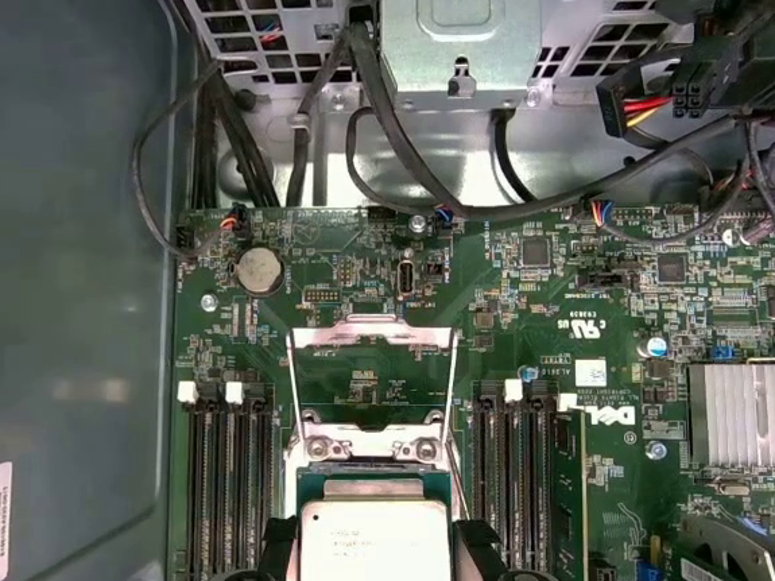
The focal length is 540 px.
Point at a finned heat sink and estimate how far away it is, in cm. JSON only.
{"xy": [732, 411], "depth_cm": 21.4}
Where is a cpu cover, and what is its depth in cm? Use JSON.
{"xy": [374, 328], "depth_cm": 23.5}
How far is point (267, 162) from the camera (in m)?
0.264
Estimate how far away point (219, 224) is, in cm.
24.6
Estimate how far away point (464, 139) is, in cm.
25.5
